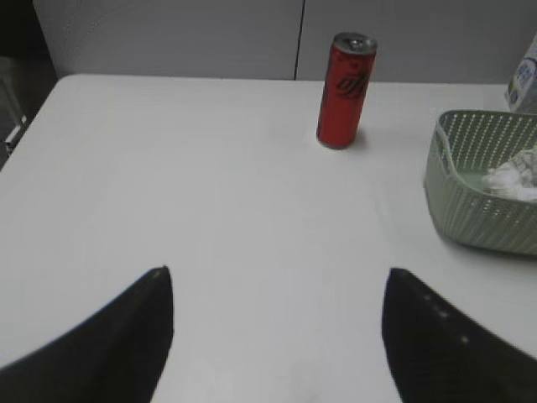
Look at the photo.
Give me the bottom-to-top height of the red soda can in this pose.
134 millimetres
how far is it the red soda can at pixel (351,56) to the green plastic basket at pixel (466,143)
185 millimetres
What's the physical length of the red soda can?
142 millimetres
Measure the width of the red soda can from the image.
50 millimetres
